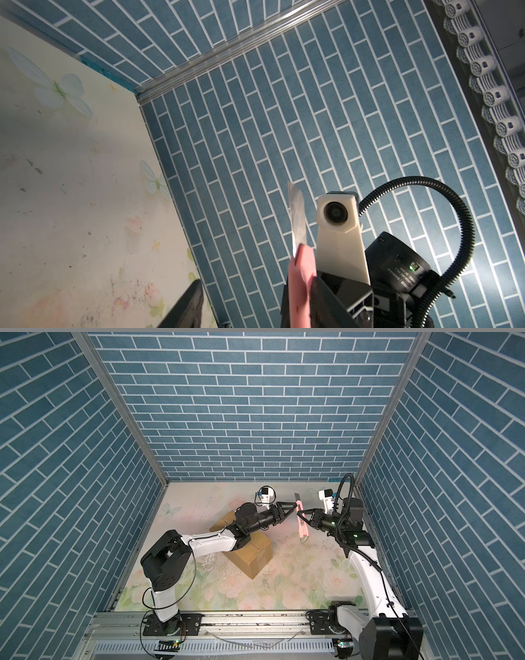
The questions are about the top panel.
### Could you estimate how far the pink handle at 301,283 is from the camera?
Options: 3.9 inches | 5.5 inches
3.9 inches

### Estimate the real-world distance between the spot at 94,236 and the pink handle at 301,283.
Options: 6.3 inches | 13.3 inches
13.3 inches

### What distance is the spot at 94,236 from the camera at?
Options: 11.4 inches | 23.1 inches
11.4 inches

